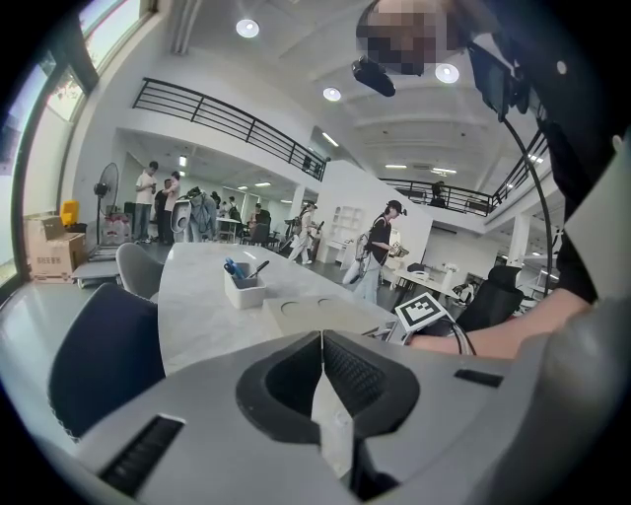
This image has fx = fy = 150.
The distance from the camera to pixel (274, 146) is 3.68 m.
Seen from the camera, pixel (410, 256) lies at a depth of 3.30 m.
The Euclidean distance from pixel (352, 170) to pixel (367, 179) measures 0.63 m.
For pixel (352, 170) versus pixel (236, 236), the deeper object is pixel (352, 170).
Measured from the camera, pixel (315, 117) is 4.08 m away.
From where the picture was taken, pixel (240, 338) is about 0.27 m away.
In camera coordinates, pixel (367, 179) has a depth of 3.89 m.
